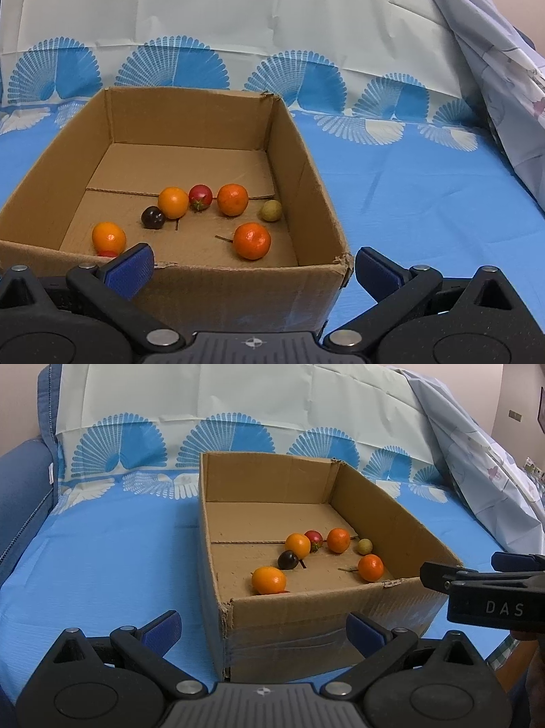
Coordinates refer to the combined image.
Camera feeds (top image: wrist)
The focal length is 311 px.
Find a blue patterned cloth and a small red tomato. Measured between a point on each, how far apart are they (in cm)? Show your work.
Blue patterned cloth: at (424, 195), depth: about 50.1 cm
Small red tomato: at (200, 197), depth: about 37.3 cm
Difference across the image: about 37.3 cm
Depth difference = 50.1 - 37.3 = 12.8 cm
Total distance = sqrt(difference across the image^2 + depth difference^2) = sqrt(37.3^2 + 12.8^2) = 39.4 cm
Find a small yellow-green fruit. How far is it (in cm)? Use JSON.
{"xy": [271, 210], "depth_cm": 36.5}
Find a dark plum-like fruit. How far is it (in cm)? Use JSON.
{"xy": [152, 217], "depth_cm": 33.6}
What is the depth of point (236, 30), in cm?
65.2
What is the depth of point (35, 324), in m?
0.051
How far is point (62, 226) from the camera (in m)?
0.306
